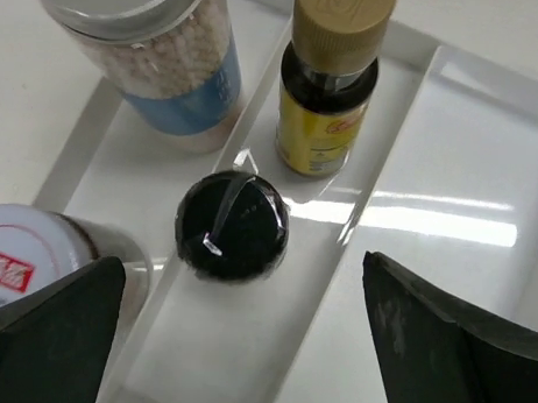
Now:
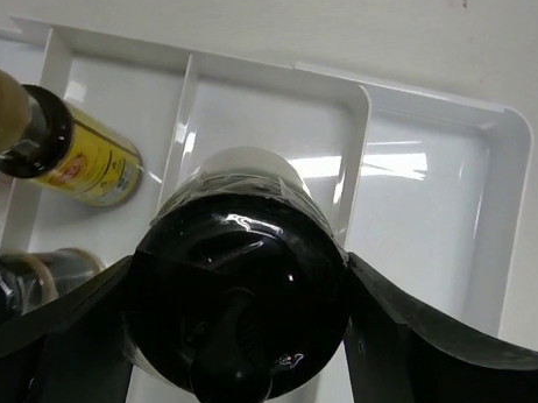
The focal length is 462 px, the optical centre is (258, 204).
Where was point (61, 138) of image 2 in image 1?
[369, 83]
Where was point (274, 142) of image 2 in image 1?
[488, 157]
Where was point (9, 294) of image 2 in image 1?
[280, 226]
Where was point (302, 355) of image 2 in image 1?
moved
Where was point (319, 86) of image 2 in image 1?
out of view
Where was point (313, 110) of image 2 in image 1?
[537, 134]
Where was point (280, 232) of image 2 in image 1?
moved
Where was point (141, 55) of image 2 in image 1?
hidden
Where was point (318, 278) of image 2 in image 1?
moved
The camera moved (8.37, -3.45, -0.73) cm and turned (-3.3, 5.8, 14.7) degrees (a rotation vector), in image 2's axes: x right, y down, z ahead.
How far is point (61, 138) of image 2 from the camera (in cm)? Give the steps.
Same point in image 1: (369, 83)
Lens distortion: small
With the camera's turn undone = (369, 83) rotated by (3.3, -5.8, -14.7) degrees = (285, 38)
Disparity in x = 285 - 61 = 224 px
Pixels from centre = 285 - 258 = 27 px
Depth = (focal length * move right - pixels from centre * move ahead) / disparity = (462 * 8.37 - 27 * (-0.73)) / 224 = (3866.94 - (-19.71)) / 224 = 3886.65 / 224 = 17.4 cm
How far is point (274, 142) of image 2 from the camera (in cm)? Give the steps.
Same point in image 1: (488, 157)
Lens distortion: small
With the camera's turn undone = (488, 157) rotated by (3.3, -5.8, -14.7) degrees = (413, 83)
Disparity in x = 413 - 274 = 139 px
Pixels from centre = 413 - 258 = 155 px
Depth = (focal length * move right - pixels from centre * move ahead) / disparity = (462 * 8.37 - 155 * (-0.73)) / 139 = (3866.94 - (-113.15)) / 139 = 3980.09 / 139 = 28.6 cm
